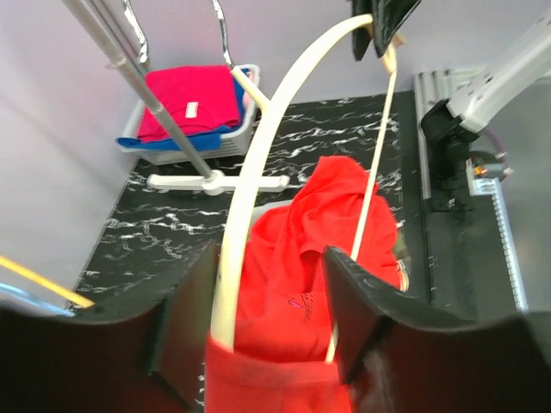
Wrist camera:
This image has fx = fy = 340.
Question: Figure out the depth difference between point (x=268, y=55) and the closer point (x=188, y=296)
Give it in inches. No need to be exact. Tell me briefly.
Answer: by 30 in

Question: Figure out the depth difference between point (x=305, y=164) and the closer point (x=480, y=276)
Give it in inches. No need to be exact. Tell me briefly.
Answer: by 9 in

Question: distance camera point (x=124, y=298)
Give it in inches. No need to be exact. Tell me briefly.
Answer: Approximately 3 in.

